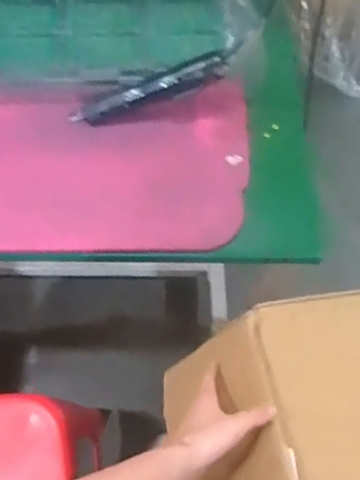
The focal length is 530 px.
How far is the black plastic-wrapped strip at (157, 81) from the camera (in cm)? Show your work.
Endpoints: (69, 118), (236, 53)
True span: about 24.0 cm
Span in the image = sqrt((236 - 69)^2 + (118 - 53)^2) = 179 px
Distance = focal length * true span / span in the image = 530 * 24.0 / 179 = 71.1 cm
